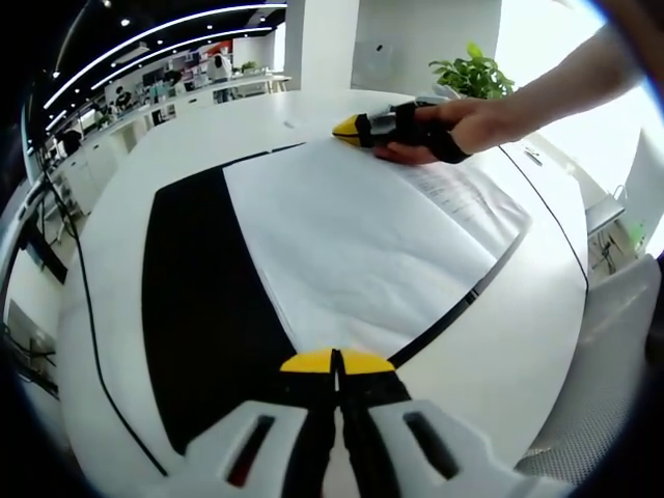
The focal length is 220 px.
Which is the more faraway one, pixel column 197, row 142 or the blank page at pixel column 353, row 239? pixel column 197, row 142
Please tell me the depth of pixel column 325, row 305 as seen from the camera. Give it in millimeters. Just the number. 141
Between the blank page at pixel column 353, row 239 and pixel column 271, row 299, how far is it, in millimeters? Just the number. 83
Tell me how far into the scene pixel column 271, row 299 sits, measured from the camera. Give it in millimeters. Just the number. 143
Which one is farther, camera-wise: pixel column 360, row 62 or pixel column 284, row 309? pixel column 360, row 62
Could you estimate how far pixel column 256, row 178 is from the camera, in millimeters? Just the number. 243
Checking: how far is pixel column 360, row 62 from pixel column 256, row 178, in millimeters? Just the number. 3690
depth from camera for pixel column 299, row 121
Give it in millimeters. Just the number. 418
